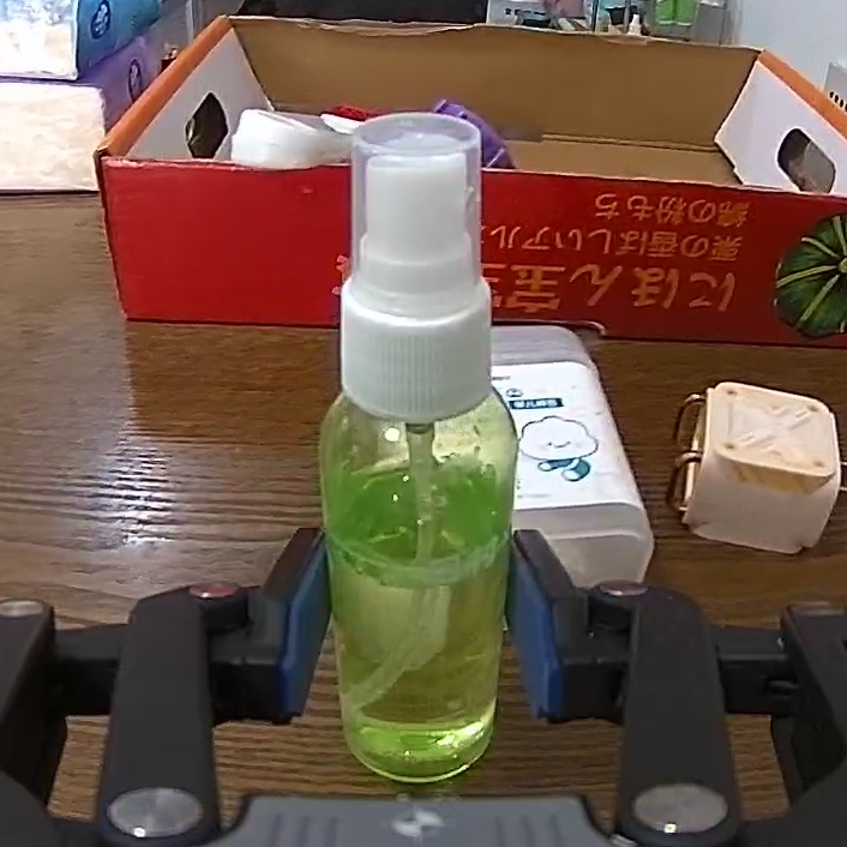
Q1. Does the green spray bottle have a width larger than 48 millimetres? (yes/no)
A1. No.

Q2. What's the depth to the green spray bottle?
A2. 122 millimetres.

